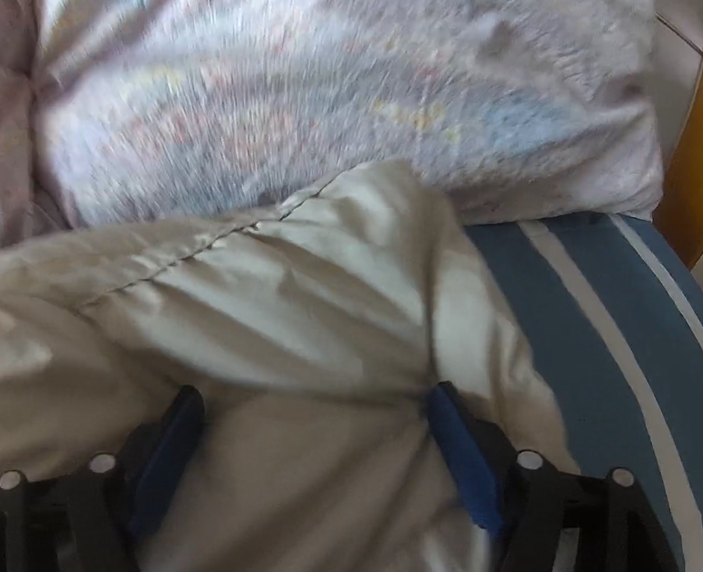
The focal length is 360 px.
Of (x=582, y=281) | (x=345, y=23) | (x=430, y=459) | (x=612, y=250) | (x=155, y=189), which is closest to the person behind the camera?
(x=430, y=459)

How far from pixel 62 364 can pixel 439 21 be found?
0.687 feet

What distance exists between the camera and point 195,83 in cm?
15.2

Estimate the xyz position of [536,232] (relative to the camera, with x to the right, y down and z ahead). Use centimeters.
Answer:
(14.5, -4.3, 25.1)

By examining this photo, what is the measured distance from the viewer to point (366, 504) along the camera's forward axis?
82 mm

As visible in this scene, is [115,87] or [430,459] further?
[115,87]

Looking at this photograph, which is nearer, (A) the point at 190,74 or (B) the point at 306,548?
(B) the point at 306,548

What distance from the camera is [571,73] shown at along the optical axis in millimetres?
161

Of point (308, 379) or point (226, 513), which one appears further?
point (308, 379)

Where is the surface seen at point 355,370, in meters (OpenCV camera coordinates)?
(0.001, 0.024, 0.100)

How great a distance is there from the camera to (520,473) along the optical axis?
0.215 ft

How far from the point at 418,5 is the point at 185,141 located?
0.141m

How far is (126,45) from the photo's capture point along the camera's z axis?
157 millimetres

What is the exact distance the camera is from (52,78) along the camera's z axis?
158 mm

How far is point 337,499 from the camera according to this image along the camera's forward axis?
0.081 m

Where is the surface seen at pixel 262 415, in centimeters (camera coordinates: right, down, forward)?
(-2.4, 3.6, 9.3)

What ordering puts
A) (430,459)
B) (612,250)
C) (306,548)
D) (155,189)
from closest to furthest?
(306,548) → (430,459) → (155,189) → (612,250)

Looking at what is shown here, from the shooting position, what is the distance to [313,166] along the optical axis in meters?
0.180

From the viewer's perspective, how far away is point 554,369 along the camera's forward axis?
0.573 ft

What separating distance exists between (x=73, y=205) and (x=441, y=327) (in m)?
0.234

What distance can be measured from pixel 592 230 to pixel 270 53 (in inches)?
11.17

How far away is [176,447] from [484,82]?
20.2 cm

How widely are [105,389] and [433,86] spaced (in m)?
0.188
